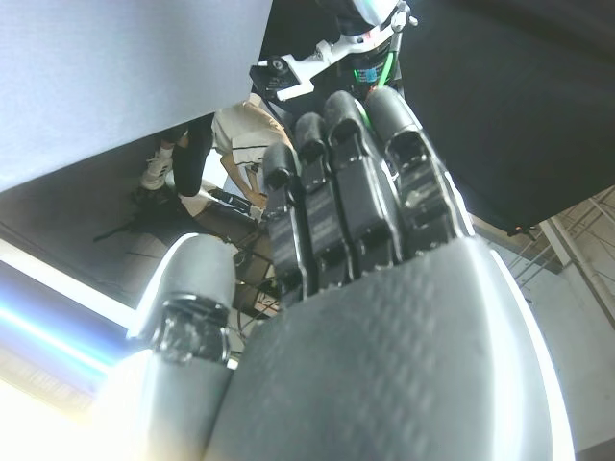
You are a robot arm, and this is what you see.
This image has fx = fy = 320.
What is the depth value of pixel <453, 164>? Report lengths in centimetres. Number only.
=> 100.3
